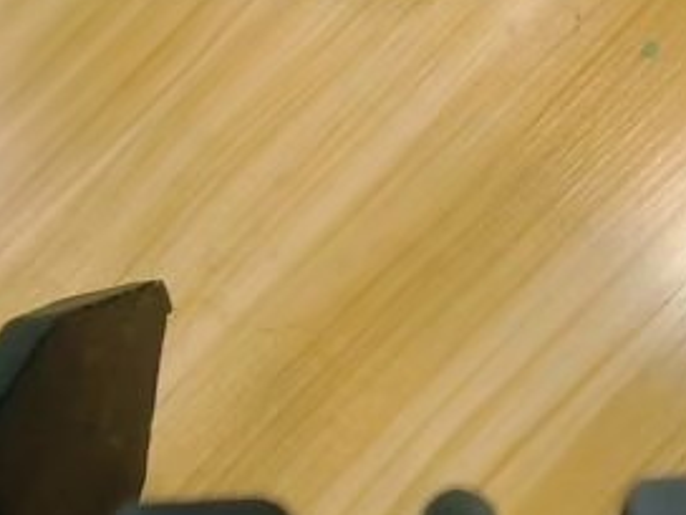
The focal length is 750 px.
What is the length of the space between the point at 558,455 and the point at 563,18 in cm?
17.8

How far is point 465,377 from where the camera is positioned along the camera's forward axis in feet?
0.929

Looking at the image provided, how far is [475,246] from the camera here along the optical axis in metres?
0.295

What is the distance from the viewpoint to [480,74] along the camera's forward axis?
312 millimetres

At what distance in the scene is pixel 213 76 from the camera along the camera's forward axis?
1.110 feet

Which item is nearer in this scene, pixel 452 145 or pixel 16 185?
pixel 452 145

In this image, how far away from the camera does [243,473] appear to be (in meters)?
0.294

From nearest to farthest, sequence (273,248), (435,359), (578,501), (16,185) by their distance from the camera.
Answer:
1. (578,501)
2. (435,359)
3. (273,248)
4. (16,185)

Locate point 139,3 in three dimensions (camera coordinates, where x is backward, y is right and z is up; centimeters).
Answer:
(-35.4, -8.6, 10.8)

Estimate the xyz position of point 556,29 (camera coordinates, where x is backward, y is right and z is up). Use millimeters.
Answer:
(-310, 88, 94)

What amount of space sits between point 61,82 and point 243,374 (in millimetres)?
153

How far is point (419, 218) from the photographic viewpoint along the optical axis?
0.303 meters

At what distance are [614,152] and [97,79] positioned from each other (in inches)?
8.70

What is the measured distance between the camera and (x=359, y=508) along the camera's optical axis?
280 mm

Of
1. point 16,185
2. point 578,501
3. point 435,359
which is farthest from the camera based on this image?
point 16,185

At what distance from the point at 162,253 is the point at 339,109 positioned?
9.4 centimetres

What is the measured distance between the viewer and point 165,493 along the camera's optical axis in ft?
0.980

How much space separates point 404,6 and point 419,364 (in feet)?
0.497

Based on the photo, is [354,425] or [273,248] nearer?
[354,425]

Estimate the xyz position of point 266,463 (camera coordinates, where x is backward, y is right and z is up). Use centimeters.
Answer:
(-29.3, -3.0, -8.0)

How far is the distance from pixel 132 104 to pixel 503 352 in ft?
0.621

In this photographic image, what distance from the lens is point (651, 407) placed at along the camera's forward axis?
0.868 feet

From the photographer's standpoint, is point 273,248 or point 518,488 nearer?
point 518,488
